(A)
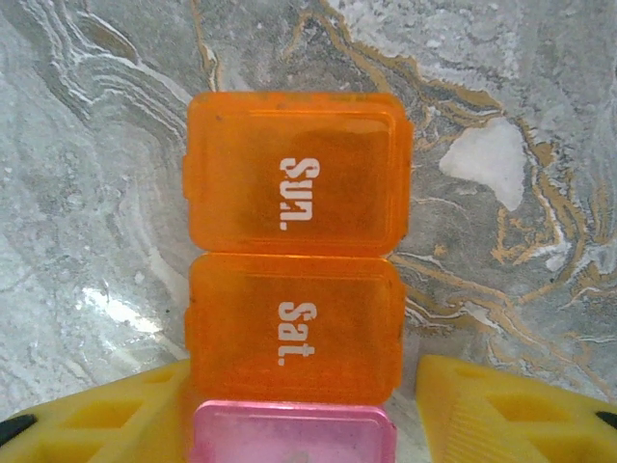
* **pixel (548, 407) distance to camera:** 6.7 centimetres
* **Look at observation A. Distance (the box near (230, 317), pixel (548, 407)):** 5.9 centimetres
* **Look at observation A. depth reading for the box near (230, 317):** 6.8 centimetres
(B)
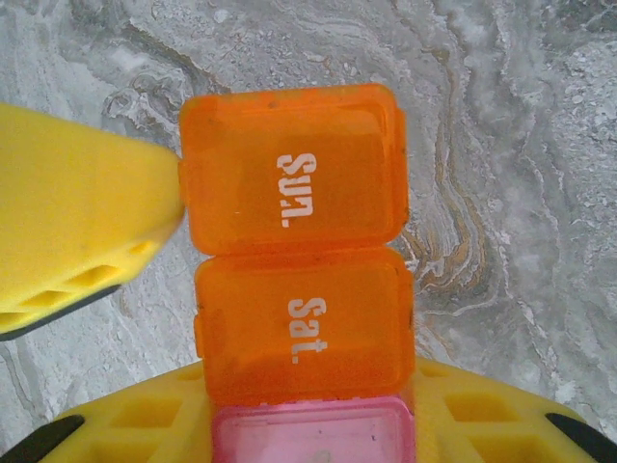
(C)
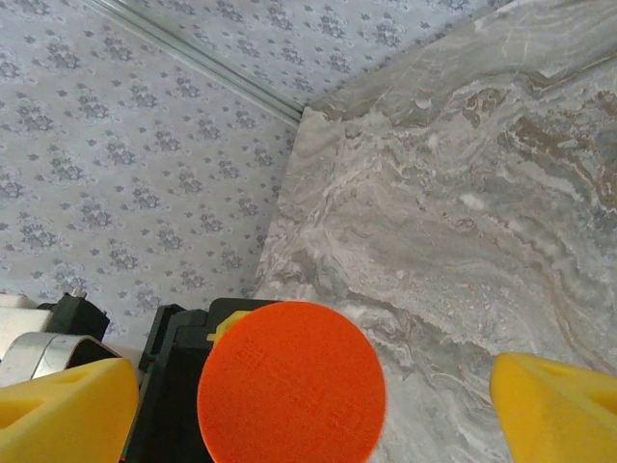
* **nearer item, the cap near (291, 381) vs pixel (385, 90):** the cap near (291, 381)
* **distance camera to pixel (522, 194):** 35.3 centimetres
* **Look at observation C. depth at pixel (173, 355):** 18.8 centimetres
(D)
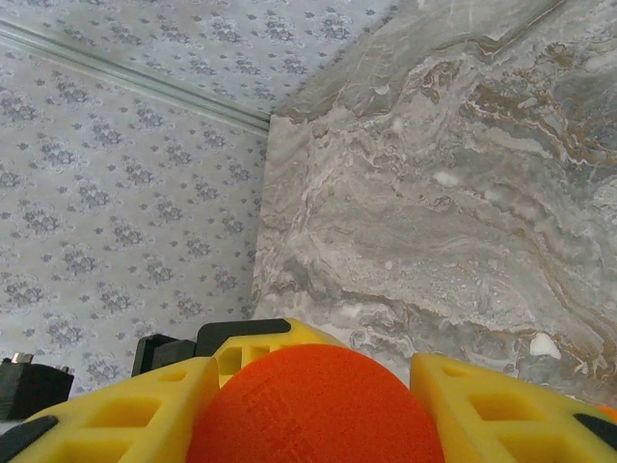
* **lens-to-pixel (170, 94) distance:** 73.7 centimetres
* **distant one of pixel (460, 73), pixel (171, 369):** pixel (460, 73)
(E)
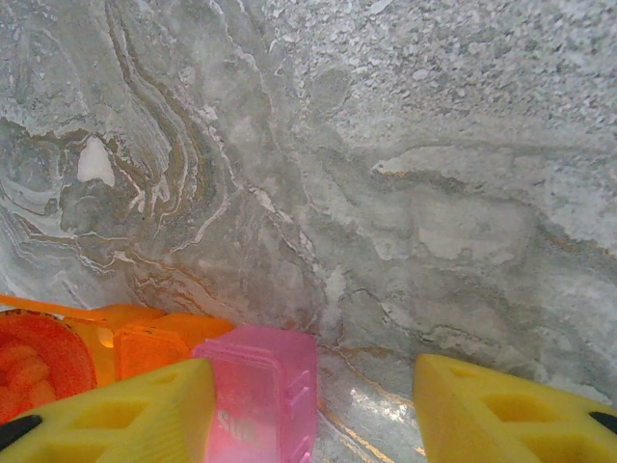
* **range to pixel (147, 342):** 10.4 centimetres
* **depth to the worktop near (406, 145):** 9.2 centimetres
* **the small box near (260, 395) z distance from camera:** 8.9 centimetres
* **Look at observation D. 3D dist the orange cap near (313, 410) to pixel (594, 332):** 27.0 centimetres
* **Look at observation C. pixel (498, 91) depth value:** 41.4 centimetres
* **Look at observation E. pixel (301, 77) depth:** 10.3 centimetres
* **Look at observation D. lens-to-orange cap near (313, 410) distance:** 7.2 centimetres
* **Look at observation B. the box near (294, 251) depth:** 6.9 centimetres
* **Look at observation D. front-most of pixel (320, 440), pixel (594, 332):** pixel (320, 440)
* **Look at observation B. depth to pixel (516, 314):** 15.9 centimetres
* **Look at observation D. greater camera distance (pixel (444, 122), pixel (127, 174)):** pixel (127, 174)
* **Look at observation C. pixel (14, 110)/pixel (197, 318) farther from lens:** pixel (14, 110)
